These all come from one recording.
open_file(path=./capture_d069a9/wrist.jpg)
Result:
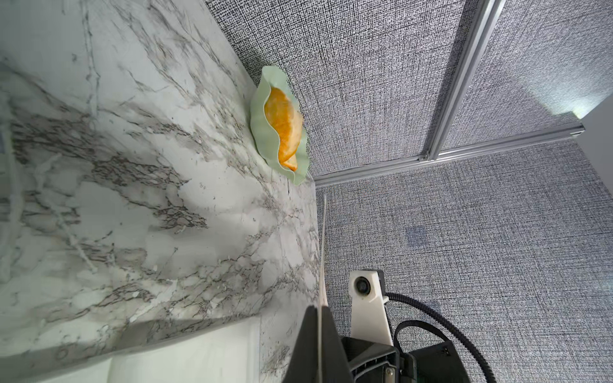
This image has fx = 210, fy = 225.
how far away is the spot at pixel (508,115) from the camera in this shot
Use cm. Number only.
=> 65.3
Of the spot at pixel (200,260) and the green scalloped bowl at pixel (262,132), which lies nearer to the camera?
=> spot at pixel (200,260)
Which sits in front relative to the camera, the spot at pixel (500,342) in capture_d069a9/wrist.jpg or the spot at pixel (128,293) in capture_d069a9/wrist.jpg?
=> spot at pixel (128,293) in capture_d069a9/wrist.jpg
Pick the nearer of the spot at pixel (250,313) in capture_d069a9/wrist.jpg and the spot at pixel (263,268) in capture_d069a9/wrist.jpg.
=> spot at pixel (250,313) in capture_d069a9/wrist.jpg
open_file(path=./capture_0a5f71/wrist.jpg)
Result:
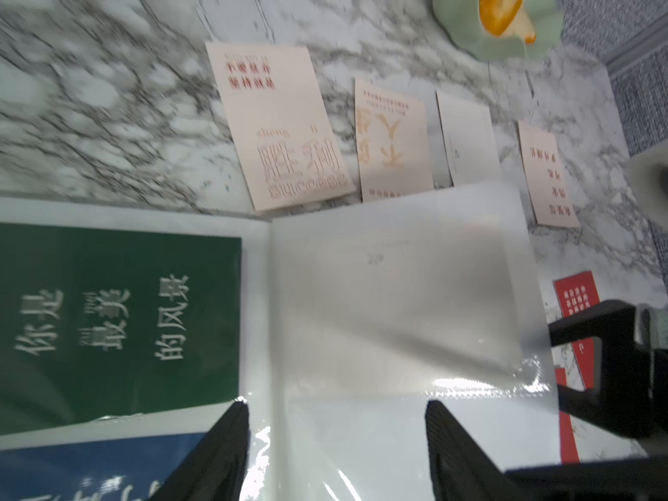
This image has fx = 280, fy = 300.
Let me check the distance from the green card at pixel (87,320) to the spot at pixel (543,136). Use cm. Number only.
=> 54.9
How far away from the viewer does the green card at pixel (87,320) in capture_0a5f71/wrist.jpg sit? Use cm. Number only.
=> 15.3
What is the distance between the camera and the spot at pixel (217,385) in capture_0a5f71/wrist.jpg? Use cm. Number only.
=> 17.0
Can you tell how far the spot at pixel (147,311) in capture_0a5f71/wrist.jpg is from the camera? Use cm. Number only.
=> 16.4
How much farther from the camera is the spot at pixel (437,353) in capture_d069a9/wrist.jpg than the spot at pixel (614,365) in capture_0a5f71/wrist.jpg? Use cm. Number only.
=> 10.4
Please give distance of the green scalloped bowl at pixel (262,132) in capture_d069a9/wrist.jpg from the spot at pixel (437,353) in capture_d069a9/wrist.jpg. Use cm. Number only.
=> 37.5
